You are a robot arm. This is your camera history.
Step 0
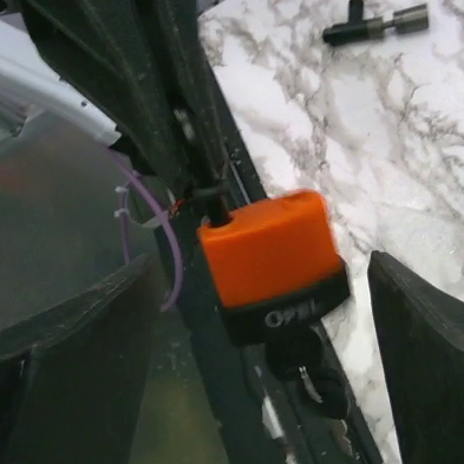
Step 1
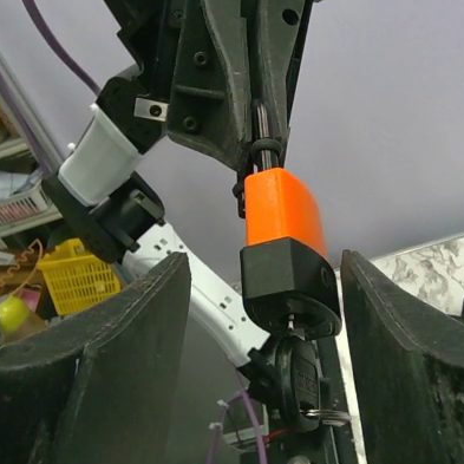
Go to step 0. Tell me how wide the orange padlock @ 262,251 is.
That'd be about 41 mm.
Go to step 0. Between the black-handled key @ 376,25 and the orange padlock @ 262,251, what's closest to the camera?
Closer: the orange padlock
